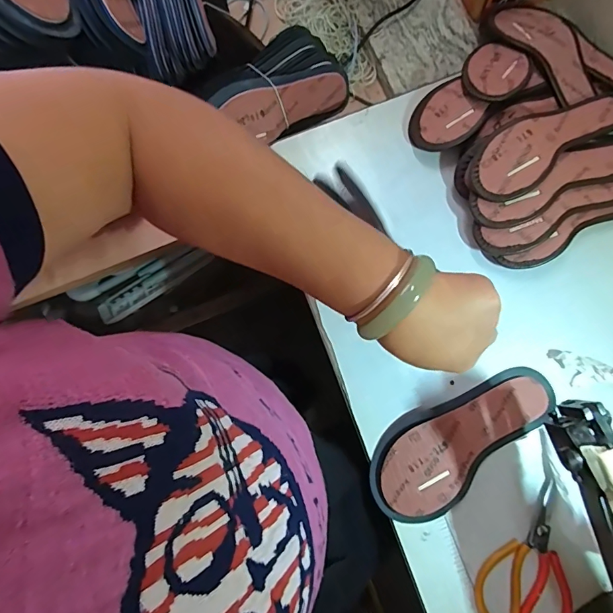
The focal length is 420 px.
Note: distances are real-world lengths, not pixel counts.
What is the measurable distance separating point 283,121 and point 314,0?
0.828ft

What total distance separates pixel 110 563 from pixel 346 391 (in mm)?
418

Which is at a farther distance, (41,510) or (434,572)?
(434,572)

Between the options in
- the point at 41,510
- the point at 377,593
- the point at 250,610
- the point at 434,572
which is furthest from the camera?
the point at 377,593

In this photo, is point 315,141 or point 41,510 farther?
point 315,141

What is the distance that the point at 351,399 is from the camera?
0.562 meters

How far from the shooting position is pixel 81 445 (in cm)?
16.7

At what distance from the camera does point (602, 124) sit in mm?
540

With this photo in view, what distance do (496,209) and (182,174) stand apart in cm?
43.2

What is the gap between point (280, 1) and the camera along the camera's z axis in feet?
2.411

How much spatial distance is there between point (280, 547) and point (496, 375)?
0.389 m

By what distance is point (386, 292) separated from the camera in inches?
10.37

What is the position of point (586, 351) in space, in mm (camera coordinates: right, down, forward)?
(365, 59, 542)

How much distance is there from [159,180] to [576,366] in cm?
54.6

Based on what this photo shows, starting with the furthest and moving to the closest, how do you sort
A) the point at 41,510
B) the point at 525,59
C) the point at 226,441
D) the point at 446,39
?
the point at 446,39, the point at 525,59, the point at 226,441, the point at 41,510

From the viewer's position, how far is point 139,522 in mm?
178

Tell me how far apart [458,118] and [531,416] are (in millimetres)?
409

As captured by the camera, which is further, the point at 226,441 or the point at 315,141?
the point at 315,141

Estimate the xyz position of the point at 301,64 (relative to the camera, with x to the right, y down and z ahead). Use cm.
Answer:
(-0.8, -36.8, 63.5)

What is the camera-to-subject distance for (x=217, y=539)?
0.745 ft

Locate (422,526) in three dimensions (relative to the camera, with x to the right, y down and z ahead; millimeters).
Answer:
(145, 275, 530)

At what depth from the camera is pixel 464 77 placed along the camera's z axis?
57.8cm

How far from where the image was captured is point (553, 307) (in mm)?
551
